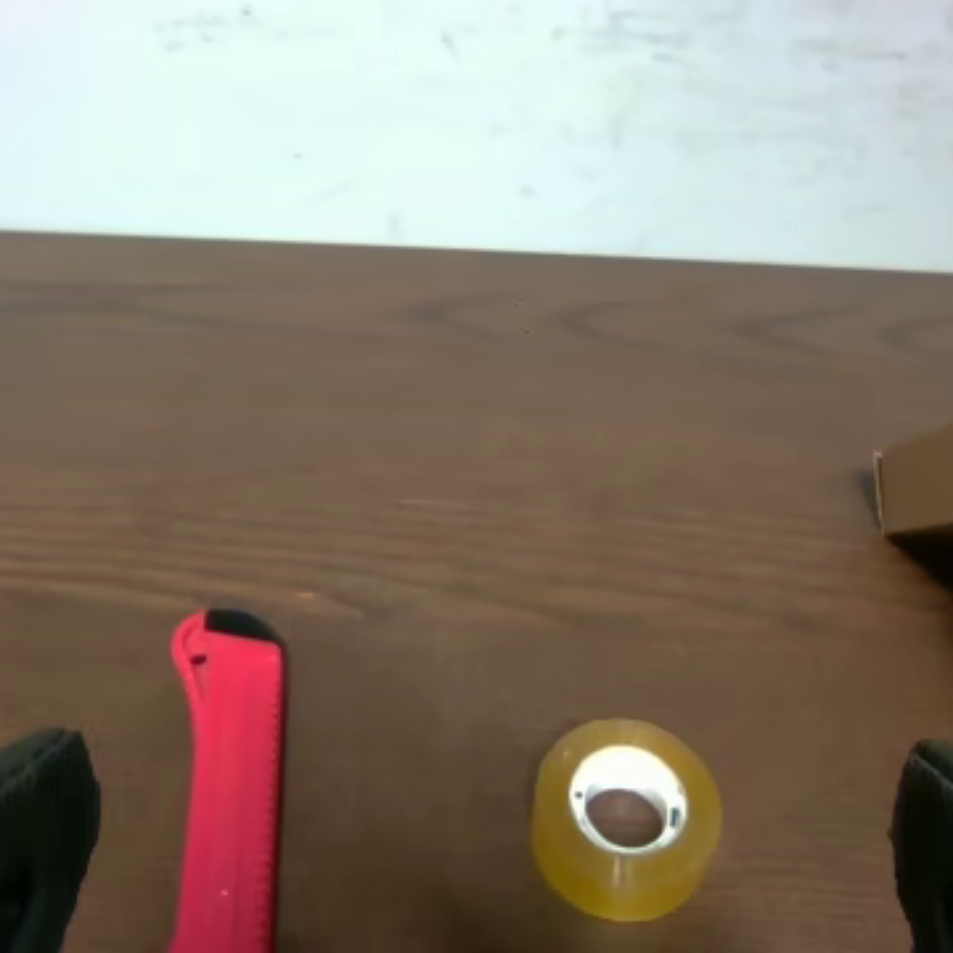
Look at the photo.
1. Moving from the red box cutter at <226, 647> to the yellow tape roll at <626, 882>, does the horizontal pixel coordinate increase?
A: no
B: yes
B: yes
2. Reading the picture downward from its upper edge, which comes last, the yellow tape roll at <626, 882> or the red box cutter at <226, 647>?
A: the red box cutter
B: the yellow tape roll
B: the yellow tape roll
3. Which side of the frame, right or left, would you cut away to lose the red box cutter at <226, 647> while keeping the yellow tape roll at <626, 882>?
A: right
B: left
B: left
